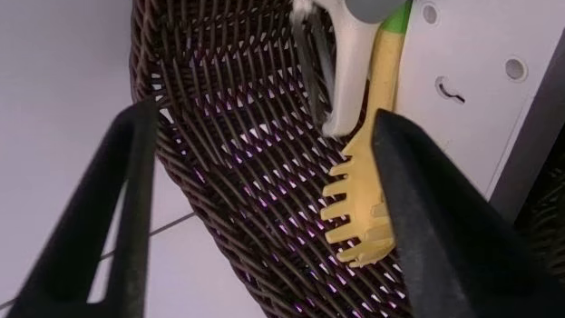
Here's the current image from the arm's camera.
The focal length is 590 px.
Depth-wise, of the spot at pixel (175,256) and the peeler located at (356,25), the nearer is the peeler located at (356,25).
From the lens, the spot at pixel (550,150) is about 8.0 inches away.
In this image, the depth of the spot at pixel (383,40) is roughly 8.0 inches.
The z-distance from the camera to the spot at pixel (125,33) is 10.5 inches.
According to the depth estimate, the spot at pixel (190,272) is 19.2 inches from the camera.
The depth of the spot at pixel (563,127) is 8.3 inches.
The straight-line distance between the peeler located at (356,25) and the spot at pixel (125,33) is 4.7 inches.
